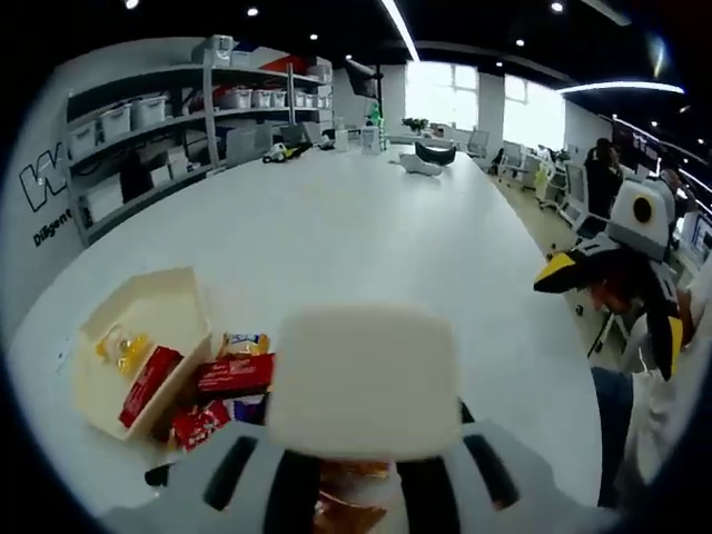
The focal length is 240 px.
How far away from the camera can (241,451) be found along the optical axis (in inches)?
1.91

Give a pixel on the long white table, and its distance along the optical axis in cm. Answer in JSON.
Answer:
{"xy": [367, 234], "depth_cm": 32.6}

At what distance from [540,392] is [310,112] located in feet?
15.35

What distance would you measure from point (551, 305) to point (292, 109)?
345.8 centimetres

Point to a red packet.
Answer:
[150,385]

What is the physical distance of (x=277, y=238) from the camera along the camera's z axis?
0.32 m

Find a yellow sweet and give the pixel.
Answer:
[120, 350]

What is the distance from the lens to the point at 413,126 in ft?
10.17

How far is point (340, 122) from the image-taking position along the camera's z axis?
3.423 feet

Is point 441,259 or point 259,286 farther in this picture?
point 441,259

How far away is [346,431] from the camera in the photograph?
52mm

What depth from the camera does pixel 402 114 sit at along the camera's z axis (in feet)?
14.92

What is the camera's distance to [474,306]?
0.669 ft

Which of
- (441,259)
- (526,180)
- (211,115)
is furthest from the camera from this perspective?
(526,180)

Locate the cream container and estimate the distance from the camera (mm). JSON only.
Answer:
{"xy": [167, 323], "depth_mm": 172}

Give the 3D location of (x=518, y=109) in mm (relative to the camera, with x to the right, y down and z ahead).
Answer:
(3593, -3570, 3477)

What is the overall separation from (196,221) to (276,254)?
0.925 feet

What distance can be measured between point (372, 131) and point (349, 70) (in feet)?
3.16

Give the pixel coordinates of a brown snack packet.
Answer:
[337,512]

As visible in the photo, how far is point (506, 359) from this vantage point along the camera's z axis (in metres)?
0.15

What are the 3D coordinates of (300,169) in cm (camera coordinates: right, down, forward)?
(-20.8, -34.1, 75.4)

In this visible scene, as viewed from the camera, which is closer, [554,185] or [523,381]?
[523,381]
